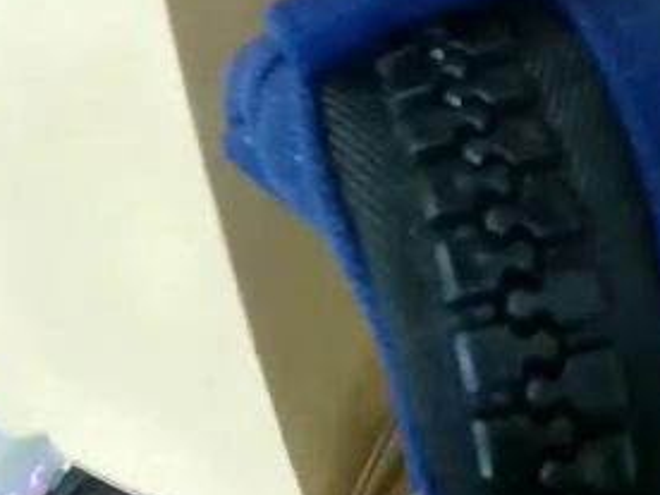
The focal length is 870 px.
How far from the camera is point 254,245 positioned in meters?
0.245

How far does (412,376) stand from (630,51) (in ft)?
0.141

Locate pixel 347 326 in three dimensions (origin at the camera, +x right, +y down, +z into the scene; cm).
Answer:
(0.6, 2.6, 27.9)

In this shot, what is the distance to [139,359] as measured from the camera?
11.48 inches

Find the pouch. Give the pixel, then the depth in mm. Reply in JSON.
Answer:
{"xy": [484, 228], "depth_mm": 84}

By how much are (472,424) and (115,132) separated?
18.7 centimetres

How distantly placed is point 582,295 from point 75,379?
28.1cm

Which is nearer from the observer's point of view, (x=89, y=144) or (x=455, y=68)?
(x=455, y=68)

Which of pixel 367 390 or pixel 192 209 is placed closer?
pixel 192 209

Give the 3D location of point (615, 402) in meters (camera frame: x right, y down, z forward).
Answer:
(0.029, 0.016, 0.083)

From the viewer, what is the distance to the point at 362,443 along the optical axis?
0.951ft

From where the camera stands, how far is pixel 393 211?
0.285ft

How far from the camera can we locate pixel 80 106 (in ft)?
0.833

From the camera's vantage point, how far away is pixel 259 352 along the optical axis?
0.252 meters

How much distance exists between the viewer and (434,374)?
0.087 metres

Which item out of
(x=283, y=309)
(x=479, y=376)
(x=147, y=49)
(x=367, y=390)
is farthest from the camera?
(x=367, y=390)

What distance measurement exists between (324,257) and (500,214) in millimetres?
183

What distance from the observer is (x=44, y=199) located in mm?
287
